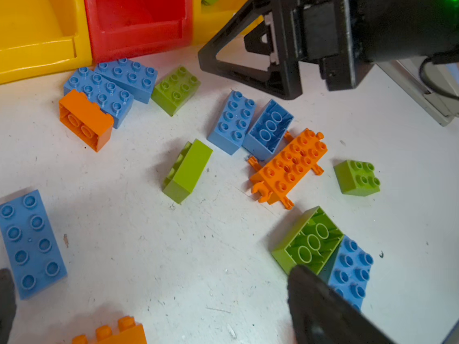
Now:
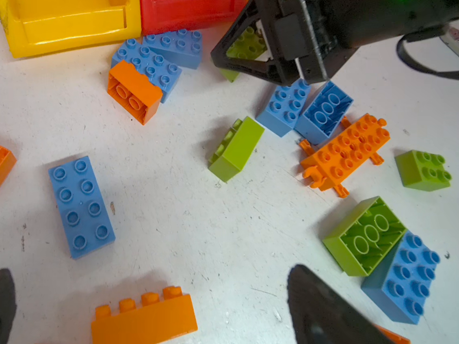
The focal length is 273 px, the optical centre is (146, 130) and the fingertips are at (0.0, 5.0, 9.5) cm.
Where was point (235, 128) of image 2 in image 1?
[185, 150]
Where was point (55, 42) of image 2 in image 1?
[3, 73]
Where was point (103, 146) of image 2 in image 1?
[56, 177]
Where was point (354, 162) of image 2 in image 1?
[296, 175]
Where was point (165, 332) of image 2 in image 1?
out of view
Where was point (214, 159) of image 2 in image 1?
[166, 182]
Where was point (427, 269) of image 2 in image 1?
[363, 270]
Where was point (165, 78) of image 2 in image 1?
[117, 105]
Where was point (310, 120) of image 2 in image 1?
[256, 138]
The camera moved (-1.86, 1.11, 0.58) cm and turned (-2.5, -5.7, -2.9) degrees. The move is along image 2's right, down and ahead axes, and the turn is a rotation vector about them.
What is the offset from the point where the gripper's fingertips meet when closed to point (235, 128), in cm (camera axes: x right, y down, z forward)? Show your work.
Same point in image 1: (185, 150)
Lens distortion: small
Without the rotation = (185, 150) rotated by (2.5, 5.7, 2.9) degrees = (212, 141)
Parallax in x = 212 - 235 = -23 px
Pixels from centre = 212 - 146 = 66 px
Depth = (focal length × move right - pixels from centre × move ahead) / parallax = (273 × (-1.86) - 66 × 0.58) / (-23) = (-507.78 - 38.28) / (-23) = -546.06 / (-23) = 23.7 cm
Right of the camera = (x - centre x) × depth / focal length = (235 - 146) × 23.7 / 273 = 7.7 cm
Down from the camera = (y - centre y) × depth / focal length = (128 - 130) × 23.7 / 273 = -0.2 cm
Offset = (right, down, depth) - fingertips = (7.7, -0.2, 23.7) - (0.0, 5.0, 9.5) = (7.7, -5.2, 14.2) cm
Between the fingers? no
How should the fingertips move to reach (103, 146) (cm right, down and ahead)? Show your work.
Same point in image 1: (56, 177)
Lens distortion: small
Without the rotation = (56, 177) rotated by (2.5, 5.7, 2.9) degrees = (84, 160)
Parallax in x = 84 - 103 = -19 px
Pixels from centre = 84 - 146 = -62 px
Depth = (focal length × move right - pixels from centre × move ahead) / parallax = (273 × (-1.86) - (-62) × 0.58) / (-19) = (-507.78 - (-35.96)) / (-19) = -471.82 / (-19) = 24.8 cm
Right of the camera = (x - centre x) × depth / focal length = (103 - 146) × 24.8 / 273 = -3.9 cm
Down from the camera = (y - centre y) × depth / focal length = (146 - 130) × 24.8 / 273 = 1.5 cm
Offset = (right, down, depth) - fingertips = (-3.9, 1.5, 24.8) - (0.0, 5.0, 9.5) = (-3.9, -3.5, 15.3) cm
Between the fingers? no
